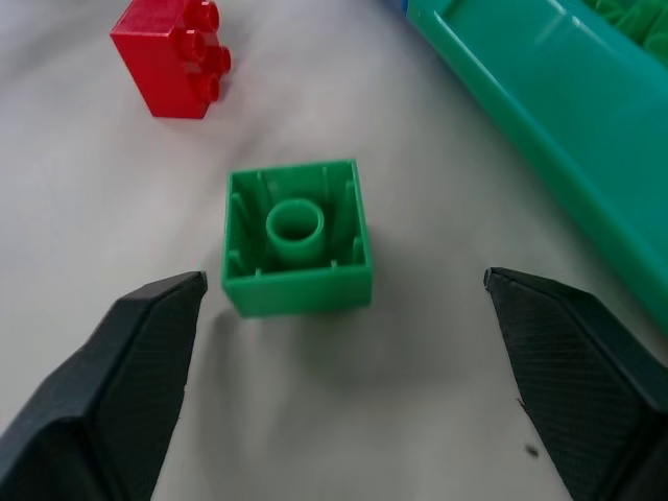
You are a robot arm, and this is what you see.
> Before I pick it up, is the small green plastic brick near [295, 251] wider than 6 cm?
no
